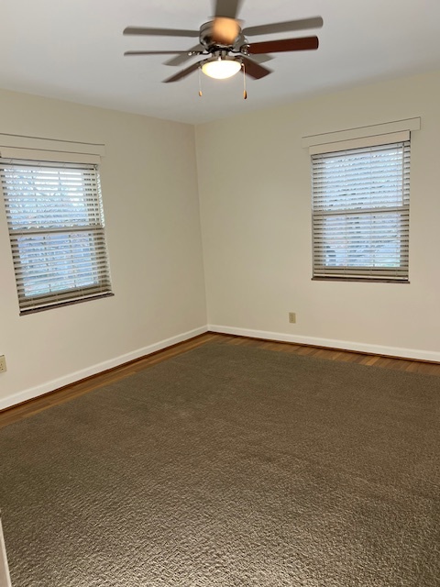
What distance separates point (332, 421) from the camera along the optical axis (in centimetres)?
288

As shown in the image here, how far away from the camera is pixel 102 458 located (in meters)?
2.60

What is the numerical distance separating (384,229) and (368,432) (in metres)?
2.02

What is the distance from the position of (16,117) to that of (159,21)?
1.60m

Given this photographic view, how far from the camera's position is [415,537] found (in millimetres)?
1817

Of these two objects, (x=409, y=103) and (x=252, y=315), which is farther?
(x=252, y=315)

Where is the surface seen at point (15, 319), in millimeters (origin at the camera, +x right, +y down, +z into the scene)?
(-1627, 207, 3469)

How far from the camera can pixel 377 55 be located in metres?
3.07

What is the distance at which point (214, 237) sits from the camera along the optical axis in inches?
203

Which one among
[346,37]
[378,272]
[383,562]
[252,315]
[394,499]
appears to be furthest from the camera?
[252,315]

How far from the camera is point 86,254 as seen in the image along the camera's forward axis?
13.1ft

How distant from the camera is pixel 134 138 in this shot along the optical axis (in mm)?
4340

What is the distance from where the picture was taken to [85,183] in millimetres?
3955

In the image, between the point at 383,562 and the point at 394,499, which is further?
the point at 394,499

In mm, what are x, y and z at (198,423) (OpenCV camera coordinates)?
(-146, 880, 2965)

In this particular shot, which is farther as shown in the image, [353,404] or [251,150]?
[251,150]

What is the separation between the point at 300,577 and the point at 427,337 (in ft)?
9.27

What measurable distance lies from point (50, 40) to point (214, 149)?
101 inches

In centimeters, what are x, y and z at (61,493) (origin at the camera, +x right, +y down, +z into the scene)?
(-82, 104, 228)

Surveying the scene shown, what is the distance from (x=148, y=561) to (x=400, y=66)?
3640 millimetres

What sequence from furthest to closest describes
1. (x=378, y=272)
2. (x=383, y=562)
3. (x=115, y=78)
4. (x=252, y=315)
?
1. (x=252, y=315)
2. (x=378, y=272)
3. (x=115, y=78)
4. (x=383, y=562)

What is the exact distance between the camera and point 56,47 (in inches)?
104

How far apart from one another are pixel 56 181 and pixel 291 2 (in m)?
2.35
